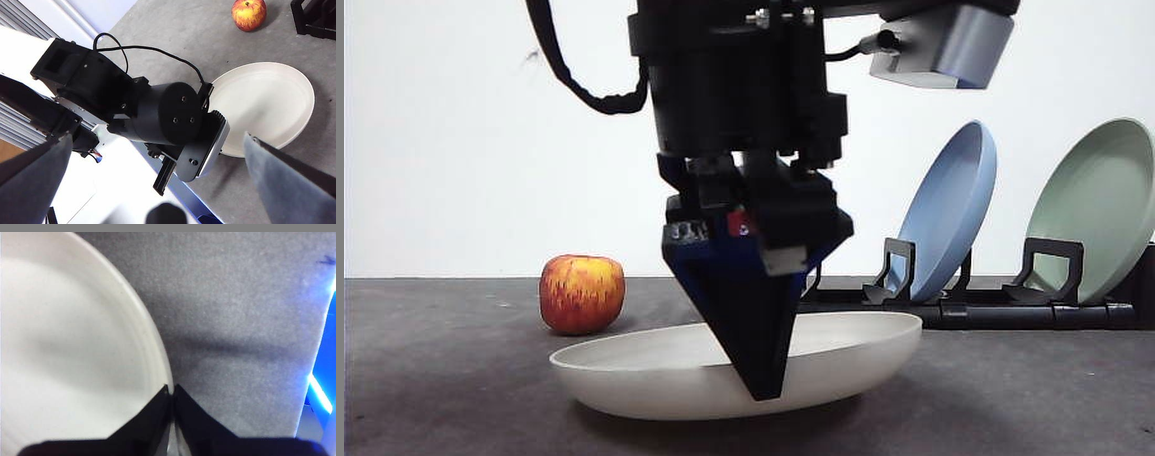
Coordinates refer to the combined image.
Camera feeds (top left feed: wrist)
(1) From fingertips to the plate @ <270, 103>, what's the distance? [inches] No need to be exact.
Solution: That's about 14 in.
